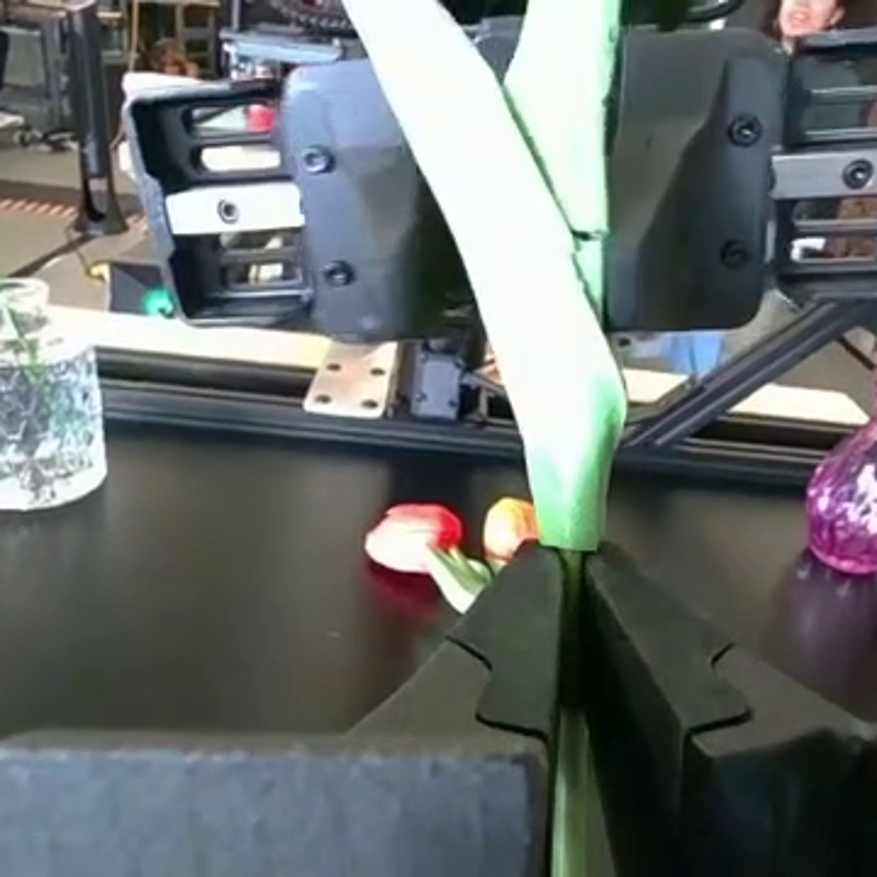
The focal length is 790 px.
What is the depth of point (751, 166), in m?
0.154
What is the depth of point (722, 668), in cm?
6.9
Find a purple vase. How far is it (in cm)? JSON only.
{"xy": [866, 486], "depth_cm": 42.5}
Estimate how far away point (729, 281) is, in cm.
16.2
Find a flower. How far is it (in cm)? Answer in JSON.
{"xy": [415, 527], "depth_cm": 38.6}
